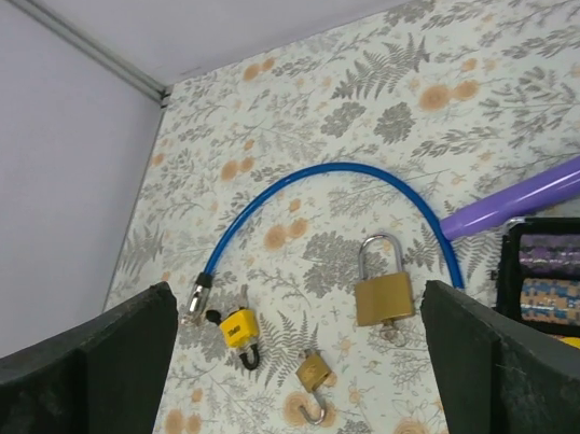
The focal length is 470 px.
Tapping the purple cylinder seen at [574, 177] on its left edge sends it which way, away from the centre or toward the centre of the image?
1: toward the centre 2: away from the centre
2
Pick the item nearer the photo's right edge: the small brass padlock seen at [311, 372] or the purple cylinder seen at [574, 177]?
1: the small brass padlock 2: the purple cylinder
2
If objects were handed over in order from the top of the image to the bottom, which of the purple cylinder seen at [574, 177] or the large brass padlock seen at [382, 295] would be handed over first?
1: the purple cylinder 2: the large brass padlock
1
